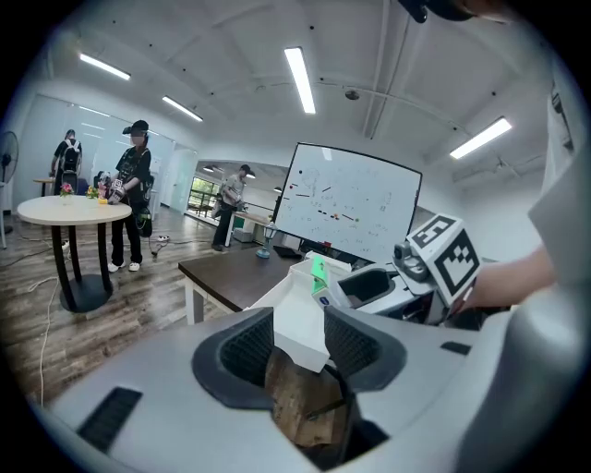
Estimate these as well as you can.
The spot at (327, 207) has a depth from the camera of 117.5 centimetres.
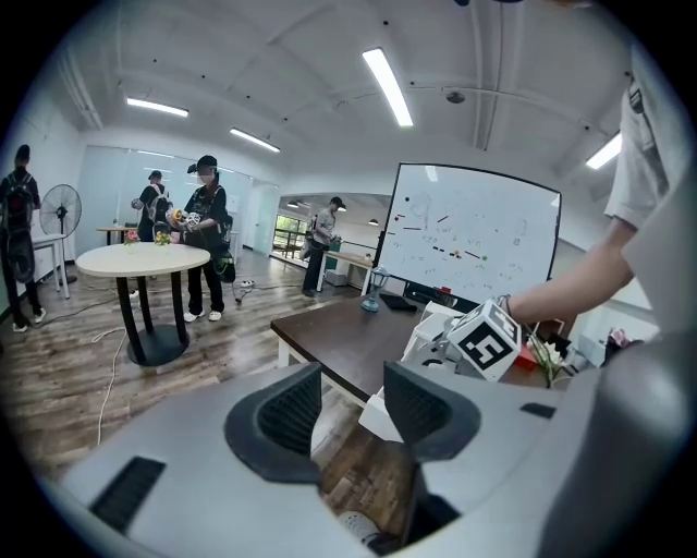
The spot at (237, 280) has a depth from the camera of 250.0 centimetres.
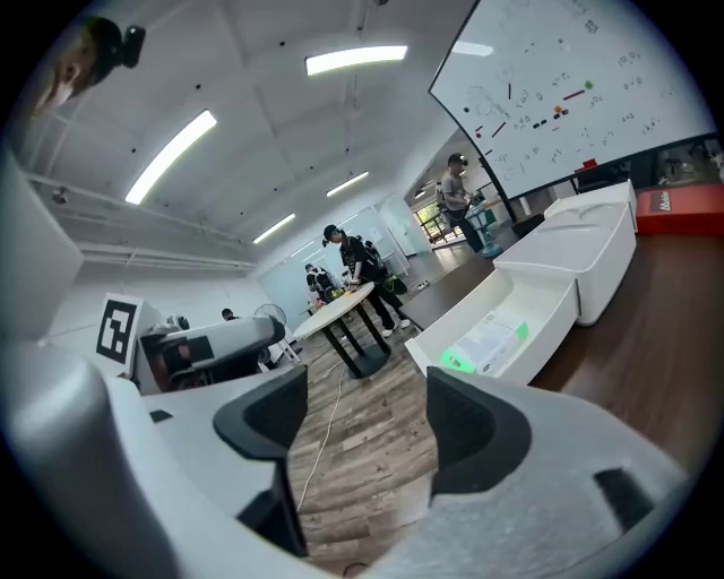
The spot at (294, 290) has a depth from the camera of 481.1 centimetres.
